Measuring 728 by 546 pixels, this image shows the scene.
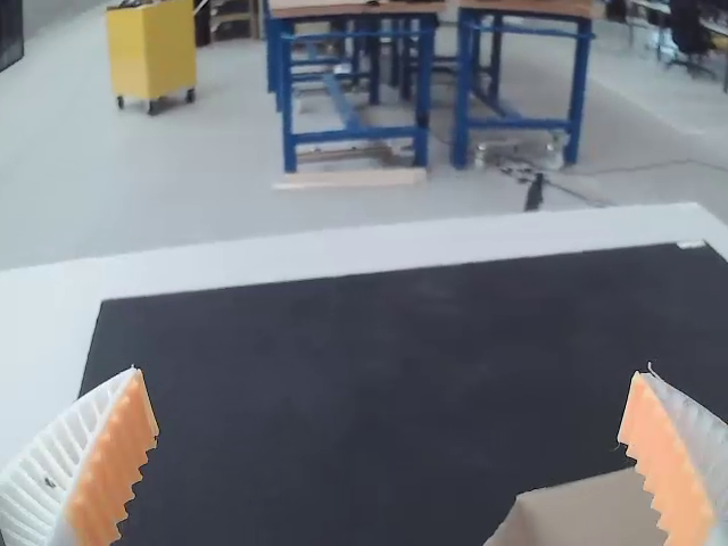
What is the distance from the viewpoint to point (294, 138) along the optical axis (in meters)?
2.922

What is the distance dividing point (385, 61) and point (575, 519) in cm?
540.1

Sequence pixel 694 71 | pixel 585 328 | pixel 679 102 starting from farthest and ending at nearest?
pixel 694 71
pixel 679 102
pixel 585 328

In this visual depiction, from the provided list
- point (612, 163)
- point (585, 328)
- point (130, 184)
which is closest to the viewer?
point (585, 328)

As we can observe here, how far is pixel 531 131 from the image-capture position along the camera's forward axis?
12.180 ft

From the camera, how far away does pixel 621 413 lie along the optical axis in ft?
2.079

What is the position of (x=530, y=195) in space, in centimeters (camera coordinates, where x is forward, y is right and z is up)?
(296.5, 67.0, 43.3)

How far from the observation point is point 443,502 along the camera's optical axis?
0.539 meters

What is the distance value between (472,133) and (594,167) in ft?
2.466

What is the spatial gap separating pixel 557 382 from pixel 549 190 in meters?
2.532

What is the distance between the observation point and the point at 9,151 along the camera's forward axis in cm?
379.9

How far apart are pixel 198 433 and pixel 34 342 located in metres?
0.319

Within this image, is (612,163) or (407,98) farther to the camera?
(407,98)

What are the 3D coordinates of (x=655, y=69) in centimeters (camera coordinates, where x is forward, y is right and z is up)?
(621.2, 301.4, 245.3)

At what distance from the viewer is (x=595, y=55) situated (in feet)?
21.675

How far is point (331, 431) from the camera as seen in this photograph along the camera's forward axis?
0.616 meters

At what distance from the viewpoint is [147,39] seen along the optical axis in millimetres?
3952

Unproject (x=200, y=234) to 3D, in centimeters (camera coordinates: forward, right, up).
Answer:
(260.6, -82.7, 21.4)

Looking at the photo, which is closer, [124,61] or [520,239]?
[520,239]

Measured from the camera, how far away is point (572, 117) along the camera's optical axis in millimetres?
3159

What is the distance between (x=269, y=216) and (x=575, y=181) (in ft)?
5.260

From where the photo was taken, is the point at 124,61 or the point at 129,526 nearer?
the point at 129,526

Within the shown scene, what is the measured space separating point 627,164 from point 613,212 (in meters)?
2.673
